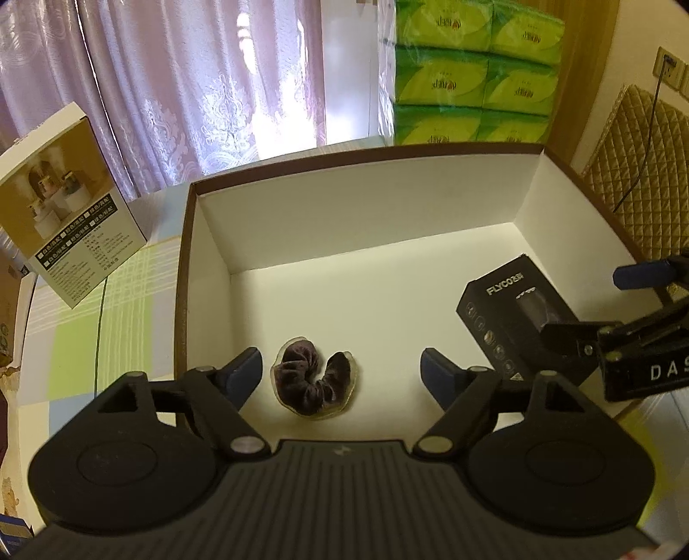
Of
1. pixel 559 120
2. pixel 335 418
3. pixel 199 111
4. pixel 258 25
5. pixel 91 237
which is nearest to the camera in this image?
pixel 335 418

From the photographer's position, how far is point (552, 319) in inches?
8.95

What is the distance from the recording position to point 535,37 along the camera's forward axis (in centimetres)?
28.9

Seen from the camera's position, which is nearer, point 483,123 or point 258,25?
point 483,123

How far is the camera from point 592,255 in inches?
9.44

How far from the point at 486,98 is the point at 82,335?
588 millimetres

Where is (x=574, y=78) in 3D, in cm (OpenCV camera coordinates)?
(55.1, -46.6, 49.9)

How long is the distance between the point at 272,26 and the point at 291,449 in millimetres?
1242

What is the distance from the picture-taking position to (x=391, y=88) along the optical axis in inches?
14.28

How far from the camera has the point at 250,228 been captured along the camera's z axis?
0.893 ft

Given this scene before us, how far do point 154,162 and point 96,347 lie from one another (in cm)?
108.1

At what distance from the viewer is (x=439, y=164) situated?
26.4 cm

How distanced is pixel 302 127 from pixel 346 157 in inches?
44.02

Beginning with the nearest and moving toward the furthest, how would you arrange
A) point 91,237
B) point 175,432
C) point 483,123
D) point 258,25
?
point 175,432 < point 91,237 < point 483,123 < point 258,25

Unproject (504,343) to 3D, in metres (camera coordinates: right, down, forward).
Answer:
(0.129, 0.054, 0.228)

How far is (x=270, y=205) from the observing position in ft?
0.847

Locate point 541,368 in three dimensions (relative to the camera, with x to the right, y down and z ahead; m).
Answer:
(0.152, 0.071, 0.204)

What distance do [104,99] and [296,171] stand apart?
1109 millimetres

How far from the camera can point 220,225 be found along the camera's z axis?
0.261 m

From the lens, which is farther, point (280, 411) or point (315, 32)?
point (315, 32)

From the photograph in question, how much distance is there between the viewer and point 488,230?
34.9 cm

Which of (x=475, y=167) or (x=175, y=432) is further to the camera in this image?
(x=475, y=167)

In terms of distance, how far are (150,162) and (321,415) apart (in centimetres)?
125.1
